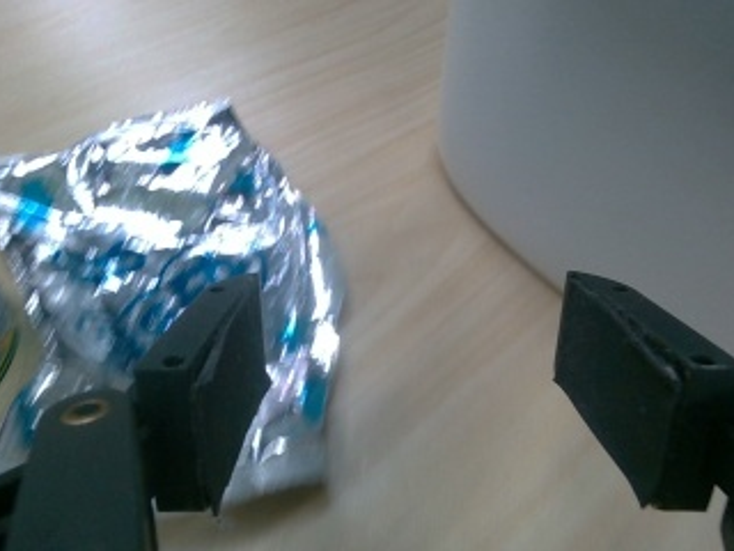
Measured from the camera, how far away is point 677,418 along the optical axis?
0.07 meters

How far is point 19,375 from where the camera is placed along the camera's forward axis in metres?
0.15

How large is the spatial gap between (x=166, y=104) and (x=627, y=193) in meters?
0.21

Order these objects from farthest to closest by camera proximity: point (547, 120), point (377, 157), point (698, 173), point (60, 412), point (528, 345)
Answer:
point (377, 157), point (528, 345), point (547, 120), point (698, 173), point (60, 412)

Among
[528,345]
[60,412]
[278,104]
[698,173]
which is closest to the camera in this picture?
[60,412]

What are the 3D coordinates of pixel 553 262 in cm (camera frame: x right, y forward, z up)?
(6.6, 17.7, 0.4)

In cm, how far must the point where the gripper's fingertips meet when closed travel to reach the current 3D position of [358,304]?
6.5

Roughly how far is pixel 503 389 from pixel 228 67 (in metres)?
0.21

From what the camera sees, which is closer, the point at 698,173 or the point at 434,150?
the point at 698,173

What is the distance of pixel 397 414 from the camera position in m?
0.15

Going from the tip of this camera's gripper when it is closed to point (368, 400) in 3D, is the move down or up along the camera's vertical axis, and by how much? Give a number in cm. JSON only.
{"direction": "down", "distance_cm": 3.2}

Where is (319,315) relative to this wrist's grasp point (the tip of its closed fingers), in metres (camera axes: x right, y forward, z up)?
(-0.024, 0.050, -0.006)

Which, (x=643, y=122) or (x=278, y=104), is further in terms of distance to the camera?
(x=278, y=104)

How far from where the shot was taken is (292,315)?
0.16 m

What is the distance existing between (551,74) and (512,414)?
0.332 ft

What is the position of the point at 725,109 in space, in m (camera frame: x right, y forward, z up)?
(0.079, 0.109, 0.036)

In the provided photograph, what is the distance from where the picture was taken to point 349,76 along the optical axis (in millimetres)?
259

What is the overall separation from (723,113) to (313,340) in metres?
0.12

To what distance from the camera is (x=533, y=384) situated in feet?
0.53

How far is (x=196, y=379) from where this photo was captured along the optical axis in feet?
0.23

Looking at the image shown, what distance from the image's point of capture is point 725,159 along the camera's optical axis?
0.12 meters

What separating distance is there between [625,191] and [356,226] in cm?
9.7

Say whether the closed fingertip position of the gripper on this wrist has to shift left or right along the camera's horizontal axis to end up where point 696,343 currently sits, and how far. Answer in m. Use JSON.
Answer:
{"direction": "right", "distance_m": 0.040}

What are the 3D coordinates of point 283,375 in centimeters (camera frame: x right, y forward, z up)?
(-2.5, 14.9, -3.0)

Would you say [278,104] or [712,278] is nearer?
[712,278]

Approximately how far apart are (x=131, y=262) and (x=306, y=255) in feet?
0.19

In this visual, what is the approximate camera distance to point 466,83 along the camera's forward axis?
0.17m
